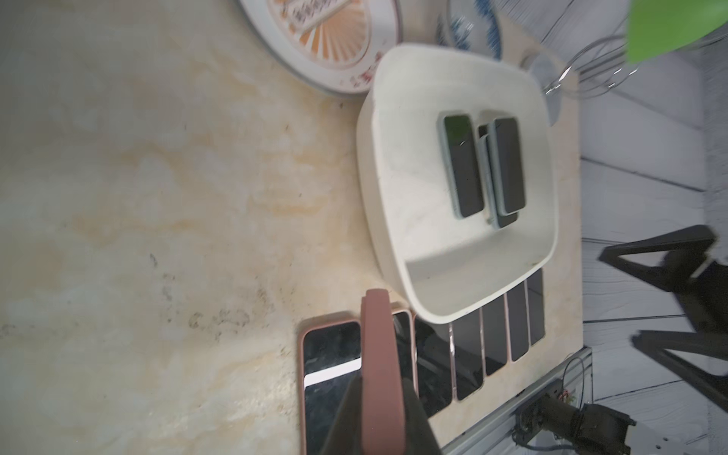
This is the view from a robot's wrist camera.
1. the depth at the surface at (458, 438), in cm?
41.6
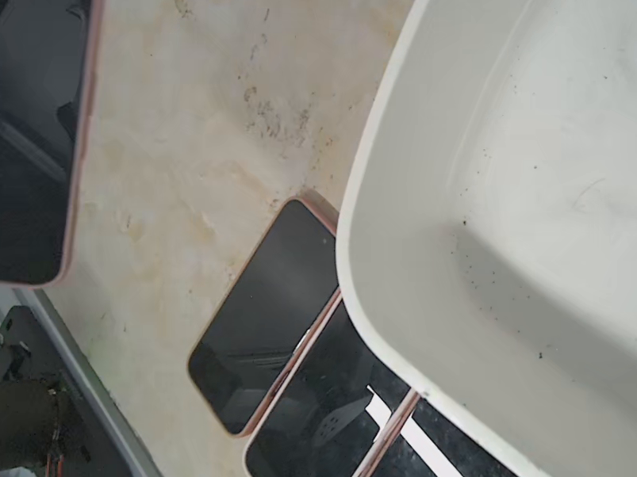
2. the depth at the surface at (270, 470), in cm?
36.6
